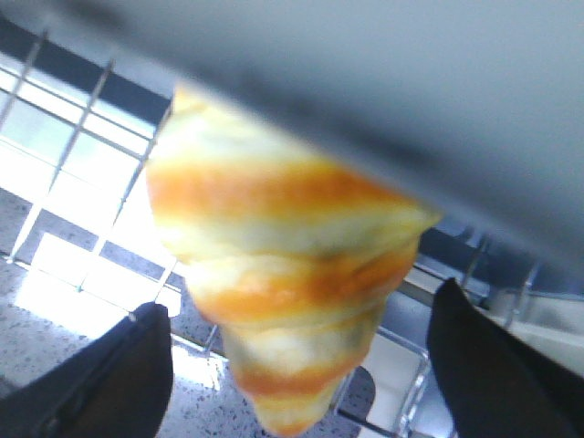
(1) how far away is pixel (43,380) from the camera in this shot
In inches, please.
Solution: 3.1 in.
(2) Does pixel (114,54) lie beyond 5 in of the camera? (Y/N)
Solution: Y.
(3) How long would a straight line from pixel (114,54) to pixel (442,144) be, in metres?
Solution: 0.139 m.
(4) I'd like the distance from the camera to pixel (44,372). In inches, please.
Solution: 8.2 in.
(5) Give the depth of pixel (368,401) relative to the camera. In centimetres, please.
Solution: 18.6 cm.
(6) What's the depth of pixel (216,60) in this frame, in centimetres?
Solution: 11.6 cm.
